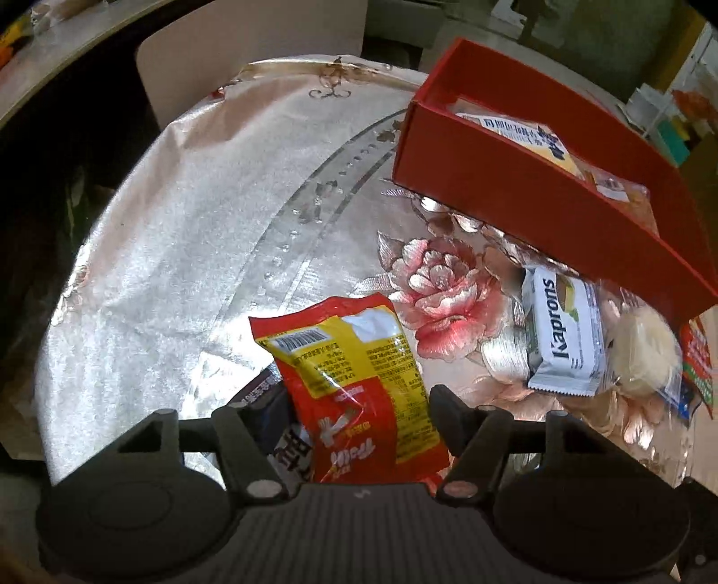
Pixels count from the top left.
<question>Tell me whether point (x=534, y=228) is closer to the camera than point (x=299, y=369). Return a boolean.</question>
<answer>false</answer>
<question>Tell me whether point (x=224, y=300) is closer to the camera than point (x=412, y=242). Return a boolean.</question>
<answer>true</answer>
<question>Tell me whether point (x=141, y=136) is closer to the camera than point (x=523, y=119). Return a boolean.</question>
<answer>true</answer>
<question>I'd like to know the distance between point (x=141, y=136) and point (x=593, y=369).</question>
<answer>It comes to 36.0 cm.</answer>
